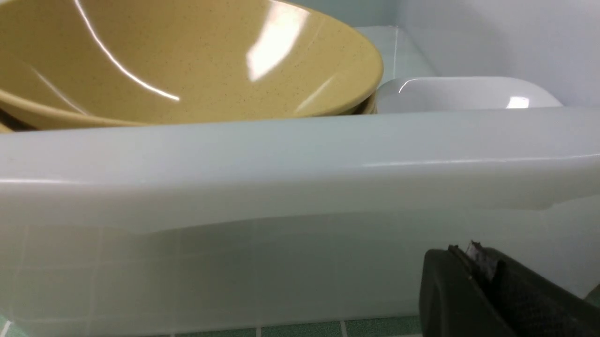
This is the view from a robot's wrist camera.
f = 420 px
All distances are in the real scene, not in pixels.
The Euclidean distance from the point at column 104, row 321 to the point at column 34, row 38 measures 16.5 cm.
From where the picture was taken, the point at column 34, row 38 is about 24.1 cm away.
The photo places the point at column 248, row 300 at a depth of 19.0 cm.
